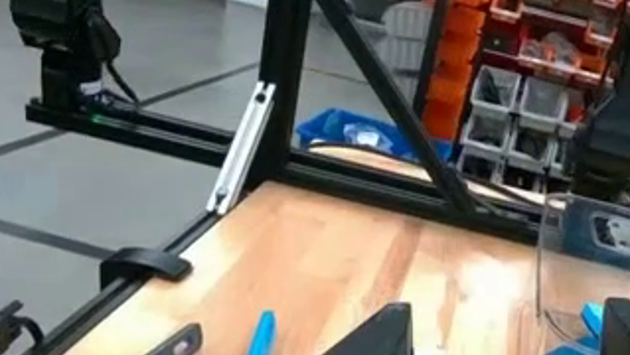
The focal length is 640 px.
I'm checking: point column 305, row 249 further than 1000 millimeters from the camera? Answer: no
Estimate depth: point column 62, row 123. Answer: roughly 774 millimeters
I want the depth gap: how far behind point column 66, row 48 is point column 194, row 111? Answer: roughly 2375 millimeters
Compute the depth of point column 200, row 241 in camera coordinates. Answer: roughly 575 millimeters
